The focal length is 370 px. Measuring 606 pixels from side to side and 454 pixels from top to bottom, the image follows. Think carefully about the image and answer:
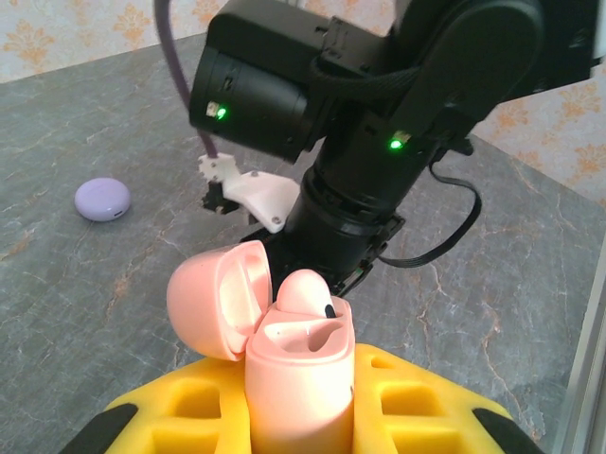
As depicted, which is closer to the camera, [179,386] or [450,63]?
[179,386]

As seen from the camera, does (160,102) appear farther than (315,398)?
Yes

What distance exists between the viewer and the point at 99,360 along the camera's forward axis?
0.28m

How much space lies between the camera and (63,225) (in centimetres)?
35.0

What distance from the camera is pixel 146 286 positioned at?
0.33 m

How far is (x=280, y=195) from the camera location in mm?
270

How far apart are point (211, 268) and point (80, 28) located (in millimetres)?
589

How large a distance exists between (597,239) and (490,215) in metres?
0.16

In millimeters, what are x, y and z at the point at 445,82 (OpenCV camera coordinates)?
(53, -52, 133)

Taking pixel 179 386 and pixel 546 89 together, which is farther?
pixel 546 89

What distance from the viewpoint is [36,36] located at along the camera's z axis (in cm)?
47.0

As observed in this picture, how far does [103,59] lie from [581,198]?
0.74m

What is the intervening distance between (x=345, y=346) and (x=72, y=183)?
40.6cm

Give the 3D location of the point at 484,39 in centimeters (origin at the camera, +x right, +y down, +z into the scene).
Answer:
(6.1, -6.2, 12.0)

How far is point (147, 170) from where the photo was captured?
41.6cm

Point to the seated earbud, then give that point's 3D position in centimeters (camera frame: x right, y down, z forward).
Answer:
(303, 289), at (0.1, 1.3, 8.1)

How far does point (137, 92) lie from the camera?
50.8cm

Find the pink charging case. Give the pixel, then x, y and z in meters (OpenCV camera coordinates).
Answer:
(297, 377), at (0.000, 0.025, 0.061)

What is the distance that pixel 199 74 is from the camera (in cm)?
16.6
